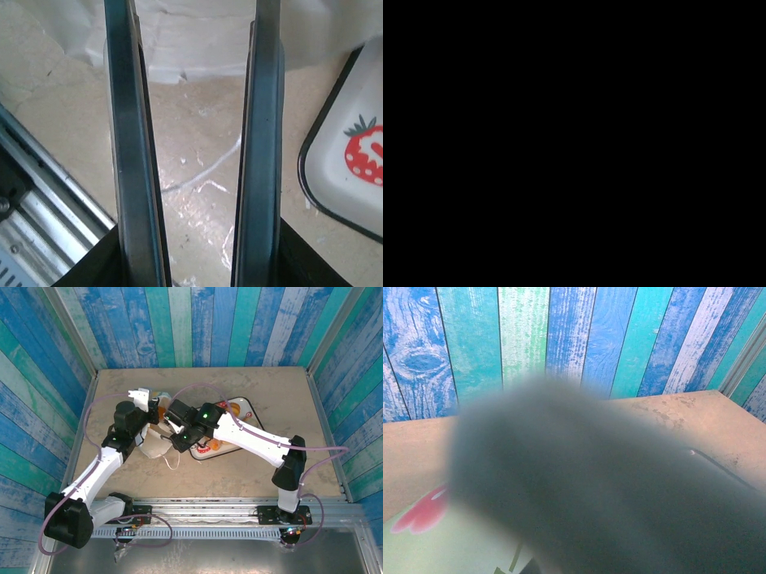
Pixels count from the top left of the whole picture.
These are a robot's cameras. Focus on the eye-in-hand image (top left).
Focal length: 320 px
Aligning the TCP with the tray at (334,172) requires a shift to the right.
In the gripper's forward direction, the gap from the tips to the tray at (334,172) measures 14.6cm.
